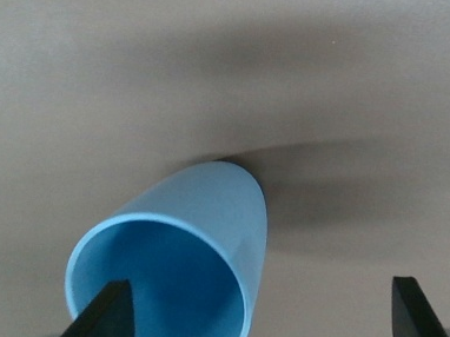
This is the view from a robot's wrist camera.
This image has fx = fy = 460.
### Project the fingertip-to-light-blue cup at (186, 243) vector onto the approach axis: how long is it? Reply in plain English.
Still 10.6 cm.

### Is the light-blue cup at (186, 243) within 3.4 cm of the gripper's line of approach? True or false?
false

